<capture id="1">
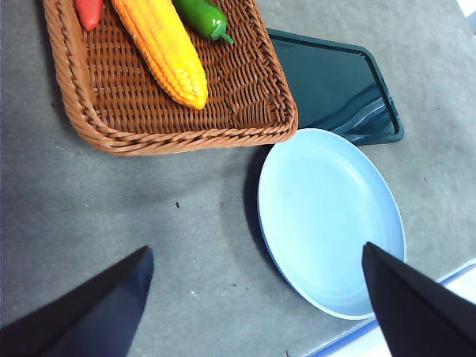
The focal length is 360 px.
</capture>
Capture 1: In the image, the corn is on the left.
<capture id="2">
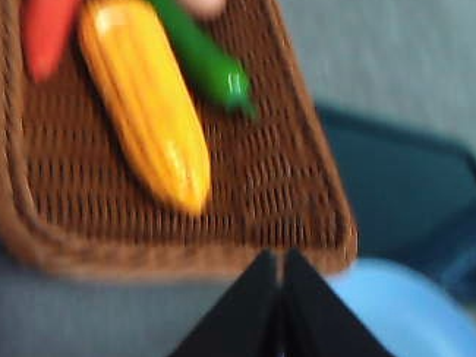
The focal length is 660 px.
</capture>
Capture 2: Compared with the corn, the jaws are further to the right in the image.
